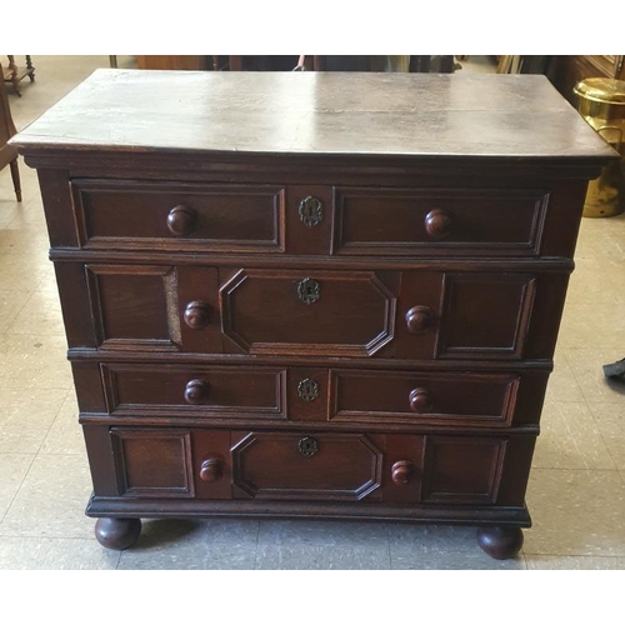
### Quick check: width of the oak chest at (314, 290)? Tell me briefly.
3.2 ft wide.

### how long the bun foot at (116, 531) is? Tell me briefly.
Best guess, 0.3 ft.

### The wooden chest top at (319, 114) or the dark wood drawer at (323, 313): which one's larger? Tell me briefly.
I think the wooden chest top.

